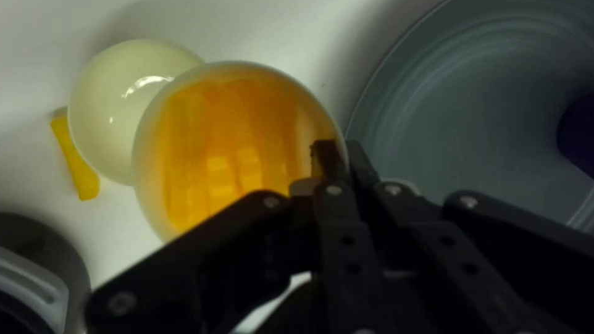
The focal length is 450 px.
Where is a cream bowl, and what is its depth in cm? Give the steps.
Position in the image: (104, 106)
Endpoints: (87, 163), (156, 41)
Size in pixels = √((156 - 87)² + (163 - 41)²) = 140 px
Actual size ≈ 7.5 cm
Distance from the camera = focal length × actual size / size in pixels = 450 × 7.5 / 140 = 24.1 cm
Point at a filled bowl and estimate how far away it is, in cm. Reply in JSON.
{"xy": [313, 115], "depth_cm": 17.0}
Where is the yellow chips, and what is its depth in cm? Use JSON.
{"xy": [231, 149], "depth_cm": 17.1}
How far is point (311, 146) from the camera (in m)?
0.17
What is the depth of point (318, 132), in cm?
16.8
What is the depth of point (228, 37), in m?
0.27
